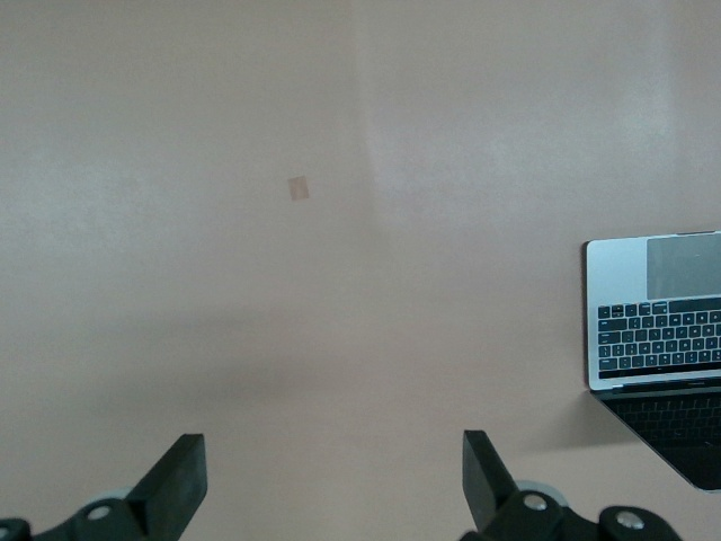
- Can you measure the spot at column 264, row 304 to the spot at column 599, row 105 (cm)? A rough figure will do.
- 52 centimetres
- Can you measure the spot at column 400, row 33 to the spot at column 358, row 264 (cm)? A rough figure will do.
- 30 centimetres
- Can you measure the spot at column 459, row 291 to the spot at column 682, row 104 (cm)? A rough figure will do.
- 38 centimetres
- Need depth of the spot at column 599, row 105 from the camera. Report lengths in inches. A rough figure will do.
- 23 inches
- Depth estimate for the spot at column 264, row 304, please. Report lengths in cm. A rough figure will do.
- 60 centimetres
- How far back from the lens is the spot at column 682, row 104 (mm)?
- 573 millimetres
